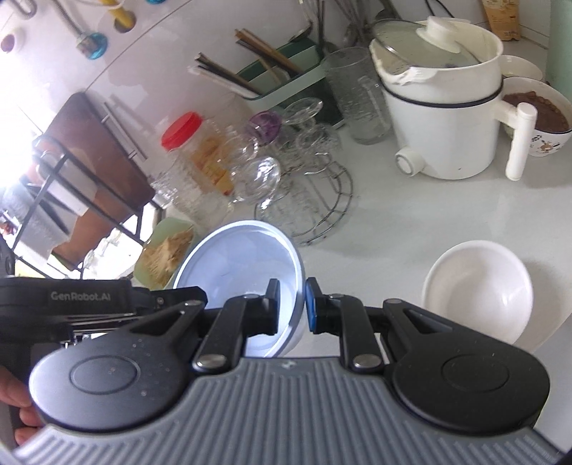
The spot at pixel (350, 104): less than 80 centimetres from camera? Yes
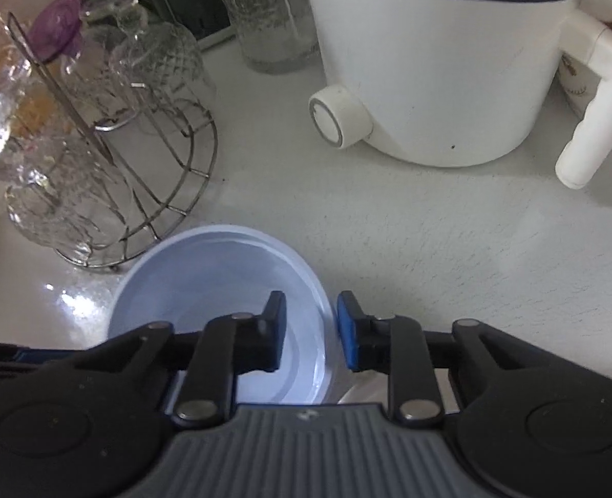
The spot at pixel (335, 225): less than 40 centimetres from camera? Yes
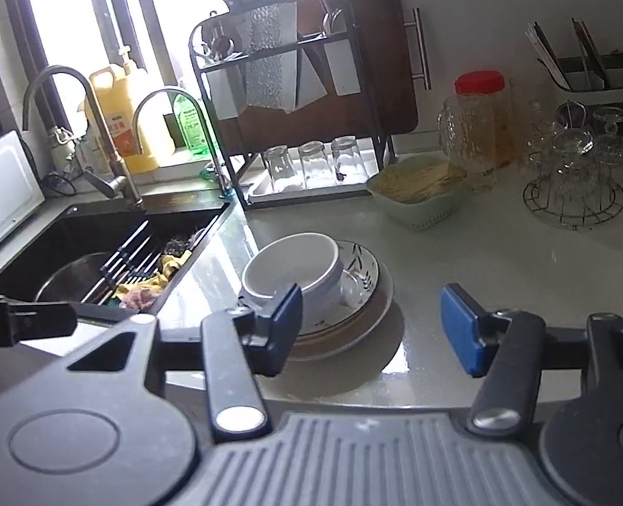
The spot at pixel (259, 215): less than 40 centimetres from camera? No
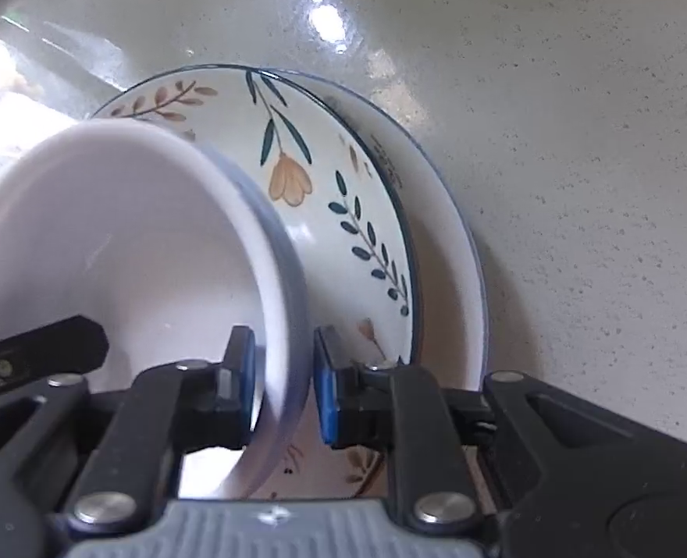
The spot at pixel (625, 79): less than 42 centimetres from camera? Yes
